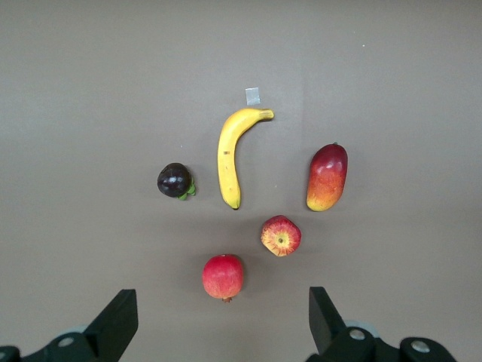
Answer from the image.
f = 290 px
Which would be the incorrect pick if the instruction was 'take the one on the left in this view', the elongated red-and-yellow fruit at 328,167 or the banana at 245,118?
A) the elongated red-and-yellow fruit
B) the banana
A) the elongated red-and-yellow fruit
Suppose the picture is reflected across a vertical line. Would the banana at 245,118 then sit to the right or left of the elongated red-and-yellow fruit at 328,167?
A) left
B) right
B) right
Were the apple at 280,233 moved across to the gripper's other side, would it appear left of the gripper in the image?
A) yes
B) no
A) yes
